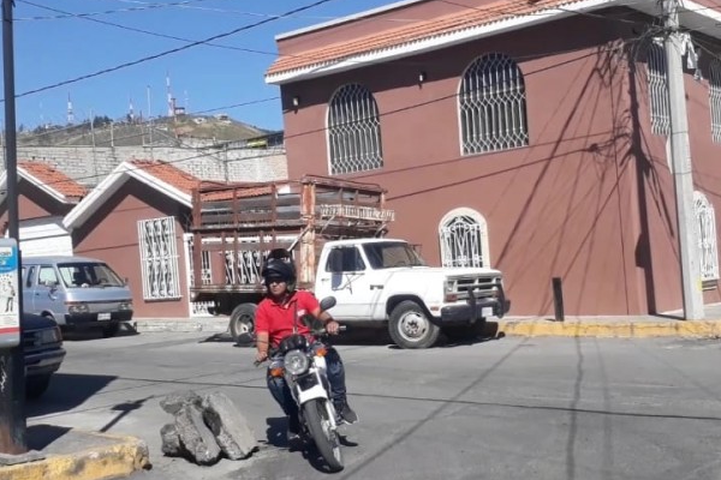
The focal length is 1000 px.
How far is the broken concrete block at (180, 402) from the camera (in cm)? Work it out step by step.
Edge pixels: (161, 407), (200, 396)
Actual size ≈ 33.4 cm
Size in pixels = sqrt((200 - 161)^2 + (407 - 396)^2) = 41 px
Distance from the camera = focal length * actual size / size in pixels = 1000 * 33.4 / 41 = 814.6 cm
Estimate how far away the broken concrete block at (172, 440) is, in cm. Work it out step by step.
Edge pixels: (168, 423), (173, 457)
Actual size ≈ 28.2 cm
Size in pixels = sqrt((173 - 168)^2 + (457 - 423)^2) = 34 px
Distance from the camera = focal length * actual size / size in pixels = 1000 * 28.2 / 34 = 829.4 cm
